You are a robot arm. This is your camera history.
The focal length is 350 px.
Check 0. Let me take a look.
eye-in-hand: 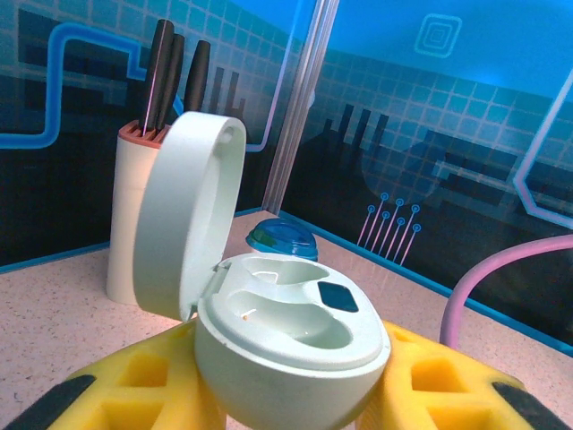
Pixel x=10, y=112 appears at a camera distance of 15.4 inches.
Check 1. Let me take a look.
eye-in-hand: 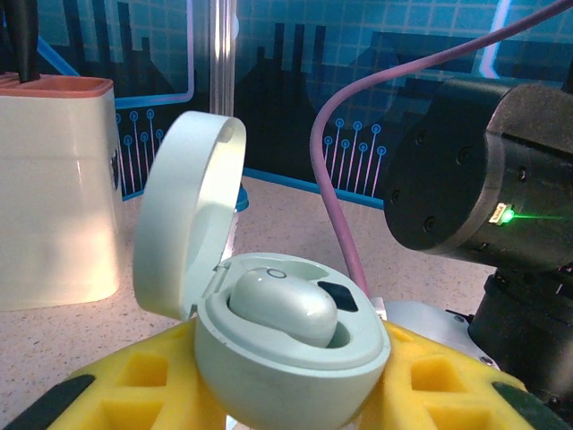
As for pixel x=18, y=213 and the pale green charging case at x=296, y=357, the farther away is pixel x=18, y=213.
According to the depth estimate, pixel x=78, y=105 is 10.6 inches from the camera.
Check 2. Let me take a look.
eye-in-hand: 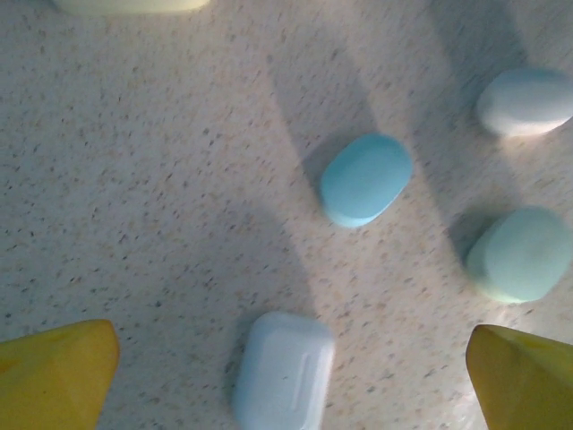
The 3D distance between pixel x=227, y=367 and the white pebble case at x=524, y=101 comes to 9.3 inches.
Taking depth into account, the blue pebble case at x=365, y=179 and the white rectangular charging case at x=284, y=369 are 4.2 inches apart.
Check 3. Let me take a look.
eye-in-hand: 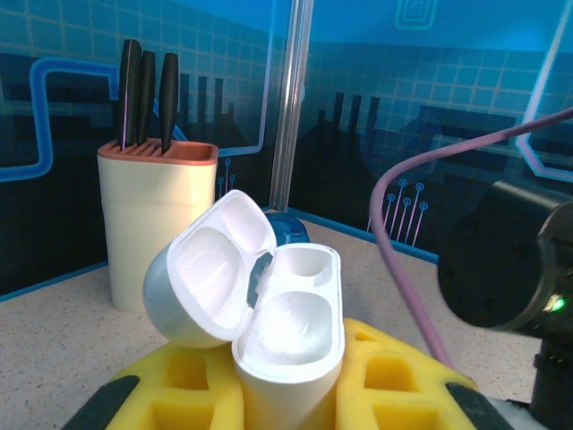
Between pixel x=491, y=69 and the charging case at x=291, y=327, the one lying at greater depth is pixel x=491, y=69.
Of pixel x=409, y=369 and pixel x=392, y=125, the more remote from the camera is pixel x=392, y=125.
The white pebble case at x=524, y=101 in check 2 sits 8.4 inches from the camera.
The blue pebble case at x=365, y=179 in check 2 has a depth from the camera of 7.6 inches.
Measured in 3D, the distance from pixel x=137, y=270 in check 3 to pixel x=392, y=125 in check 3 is 23.3 inches.
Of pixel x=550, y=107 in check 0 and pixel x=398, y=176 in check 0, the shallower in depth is pixel x=550, y=107 in check 0.
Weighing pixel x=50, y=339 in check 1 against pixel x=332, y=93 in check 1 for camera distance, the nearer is pixel x=50, y=339 in check 1.
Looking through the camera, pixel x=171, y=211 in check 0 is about 2.5 inches away.
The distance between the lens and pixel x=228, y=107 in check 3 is 28.5 inches.
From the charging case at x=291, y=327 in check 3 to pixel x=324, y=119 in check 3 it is 31.9 inches.
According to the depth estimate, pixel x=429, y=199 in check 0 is 29.6 inches from the camera.
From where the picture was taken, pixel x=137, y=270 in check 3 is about 16.6 inches away.
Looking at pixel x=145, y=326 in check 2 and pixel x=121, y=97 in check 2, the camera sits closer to pixel x=145, y=326 in check 2.
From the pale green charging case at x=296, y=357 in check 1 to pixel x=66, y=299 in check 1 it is 14.3 inches.
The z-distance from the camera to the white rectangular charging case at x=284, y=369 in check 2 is 6.6 inches.
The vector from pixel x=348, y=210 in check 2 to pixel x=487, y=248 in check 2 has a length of 3.1 inches.
